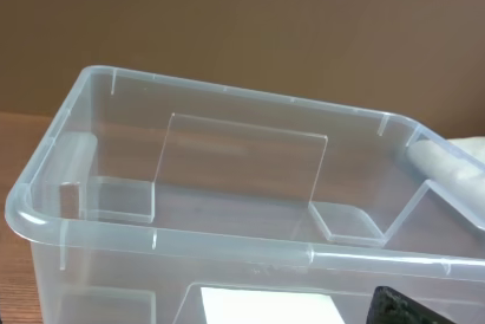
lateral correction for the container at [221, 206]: Right.
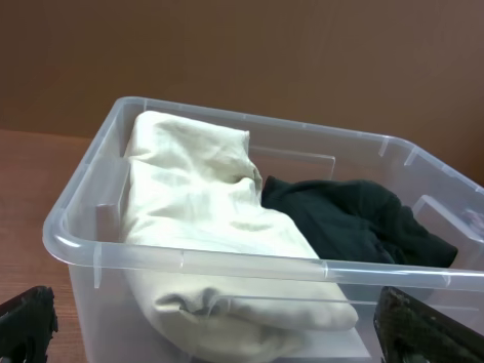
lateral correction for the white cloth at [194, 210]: Left.
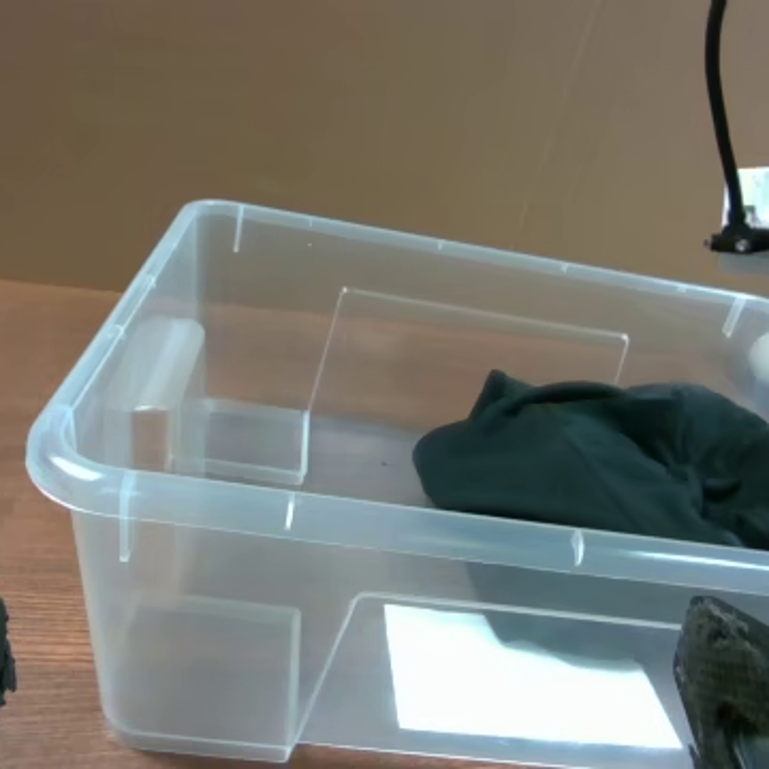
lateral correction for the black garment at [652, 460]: Right.
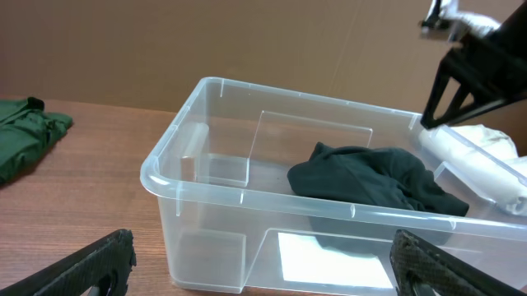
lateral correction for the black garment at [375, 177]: Right.
